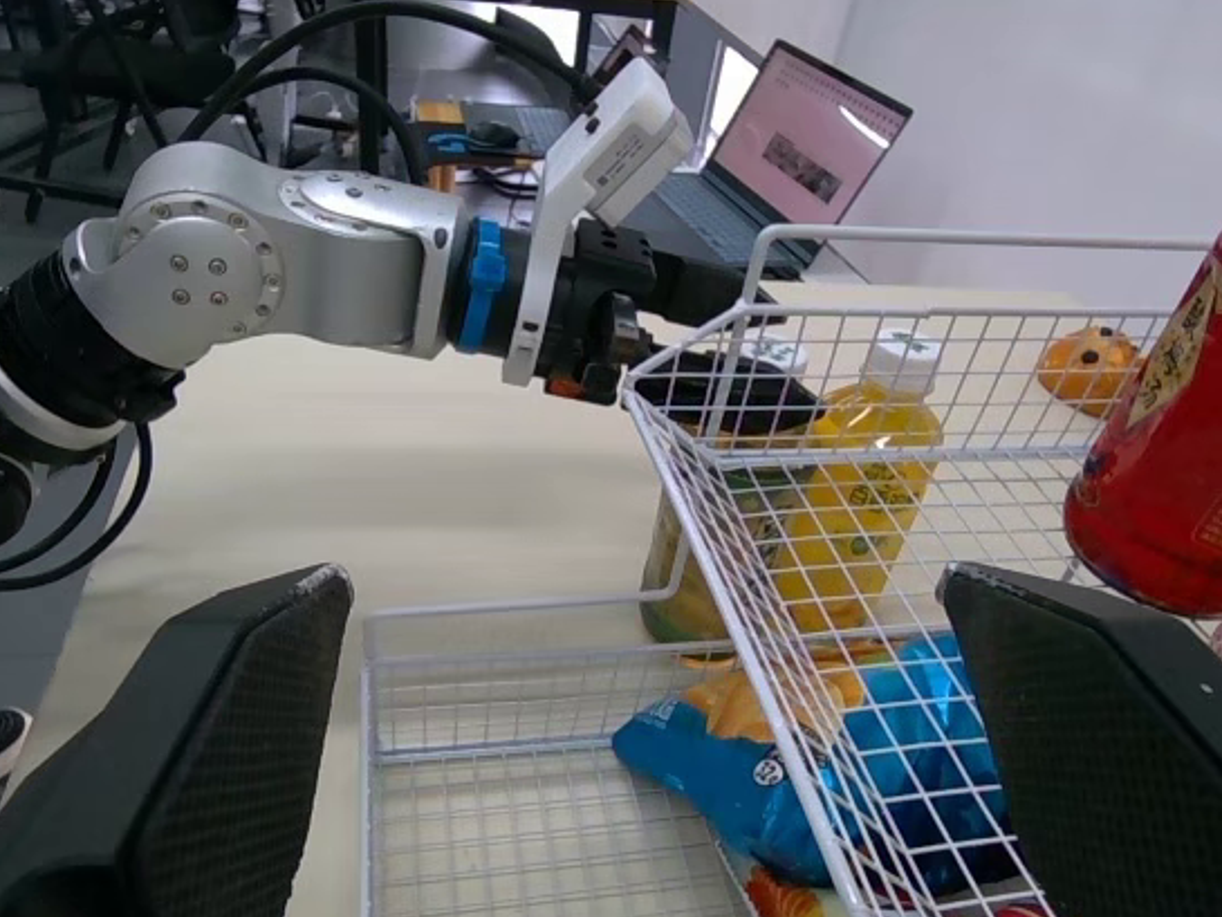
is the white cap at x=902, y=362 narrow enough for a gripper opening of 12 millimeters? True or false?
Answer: false
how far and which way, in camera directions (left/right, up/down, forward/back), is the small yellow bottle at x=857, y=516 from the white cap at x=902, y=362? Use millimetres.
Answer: left: 13, down: 61 and forward: 17
